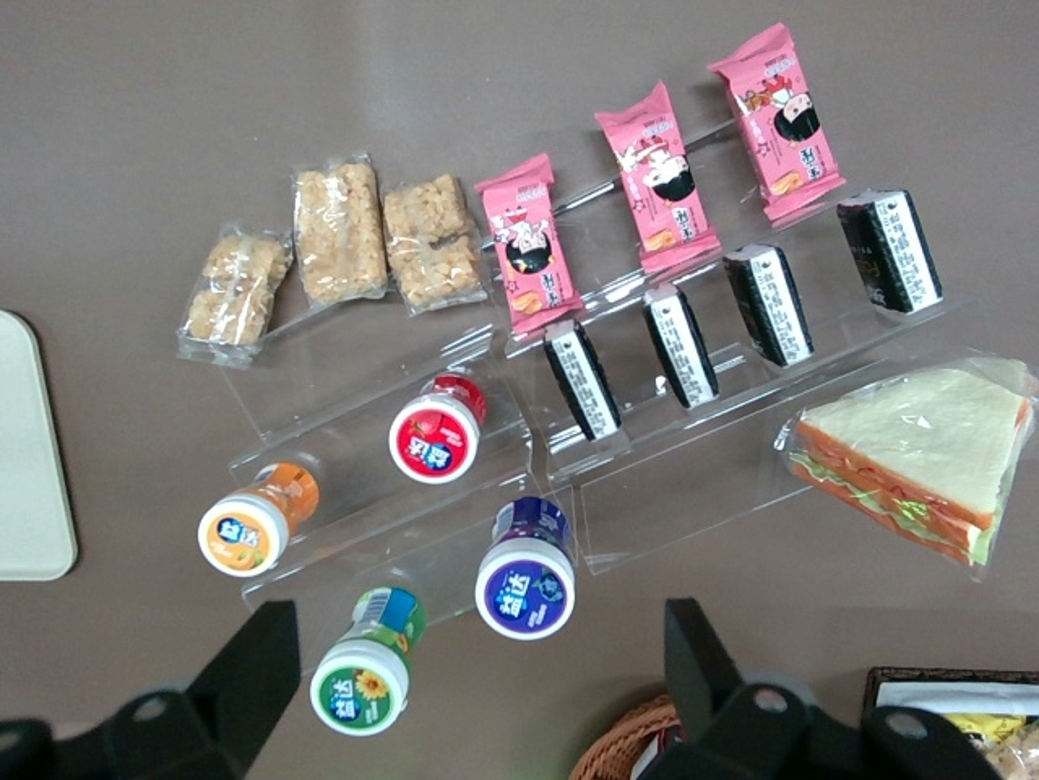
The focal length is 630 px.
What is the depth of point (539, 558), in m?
0.337
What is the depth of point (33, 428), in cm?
58.4
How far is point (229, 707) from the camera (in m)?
0.107
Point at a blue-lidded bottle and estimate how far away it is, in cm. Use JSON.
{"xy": [526, 584], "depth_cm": 34.0}
